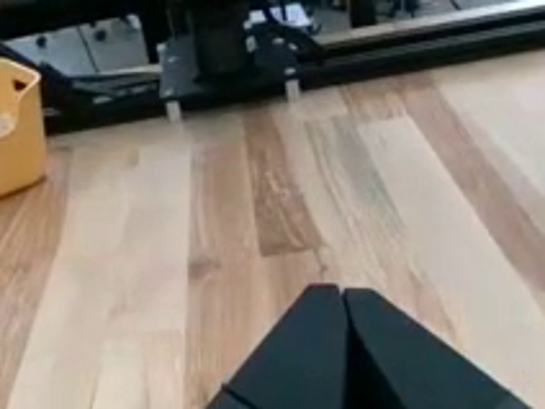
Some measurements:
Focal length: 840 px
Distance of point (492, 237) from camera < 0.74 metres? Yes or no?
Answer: yes
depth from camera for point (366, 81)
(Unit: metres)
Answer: 0.759 metres
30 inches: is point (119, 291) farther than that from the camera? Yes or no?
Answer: no
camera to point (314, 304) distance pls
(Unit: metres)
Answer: 0.098 metres
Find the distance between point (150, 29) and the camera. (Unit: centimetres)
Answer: 119.0 centimetres
